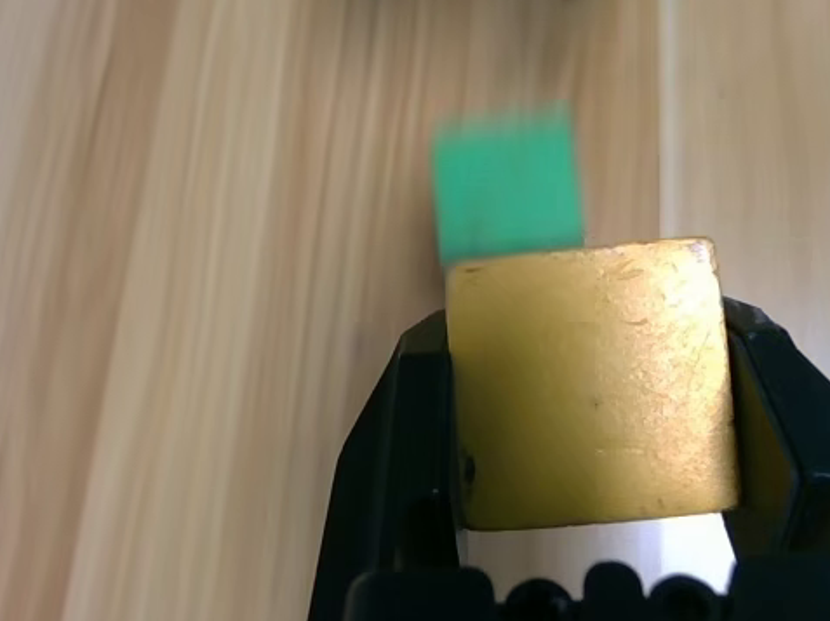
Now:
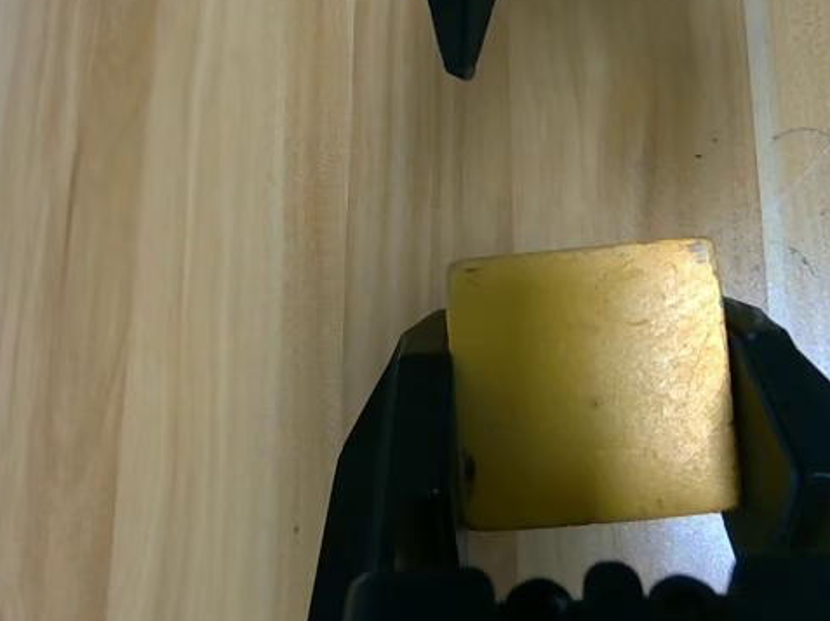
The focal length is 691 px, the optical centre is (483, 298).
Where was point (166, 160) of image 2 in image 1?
[183, 75]
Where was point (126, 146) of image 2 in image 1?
[150, 63]
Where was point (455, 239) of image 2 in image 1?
[415, 147]
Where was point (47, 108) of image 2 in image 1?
[87, 29]
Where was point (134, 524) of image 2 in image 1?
[128, 363]
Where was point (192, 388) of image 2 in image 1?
[187, 256]
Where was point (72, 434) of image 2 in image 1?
[82, 289]
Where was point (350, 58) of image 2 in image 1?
[342, 3]
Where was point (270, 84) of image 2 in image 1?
[275, 20]
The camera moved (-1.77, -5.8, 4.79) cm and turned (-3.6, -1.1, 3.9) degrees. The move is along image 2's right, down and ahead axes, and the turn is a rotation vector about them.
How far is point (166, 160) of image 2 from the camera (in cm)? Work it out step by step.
In image 1: (183, 75)
Lens distortion: small
With the camera's turn undone = (183, 75) rotated by (3.6, 1.1, -3.9) degrees = (176, 49)
Parallax in y = 49 − 160 = -111 px
Pixels from centre = 49 − 298 = -249 px
Depth = (focal length × move down − pixels from centre × move ahead) ÷ parallax = (691 × (-5.8) − (-249) × 4.79) ÷ (-111) = (-4007.8 − (-1192.71)) ÷ (-111) = -2815.09 ÷ (-111) = 25.4 cm
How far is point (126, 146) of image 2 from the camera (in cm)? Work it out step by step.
In image 1: (150, 63)
Lens distortion: small
With the camera's turn undone = (150, 63) rotated by (3.6, 1.1, -3.9) degrees = (142, 39)
Parallax in y = 39 − 146 = -107 px
Pixels from centre = 39 − 298 = -259 px
Depth = (focal length × move down − pixels from centre × move ahead) ÷ parallax = (691 × (-5.8) − (-259) × 4.79) ÷ (-107) = (-4007.8 − (-1240.61)) ÷ (-107) = -2767.19 ÷ (-107) = 25.9 cm
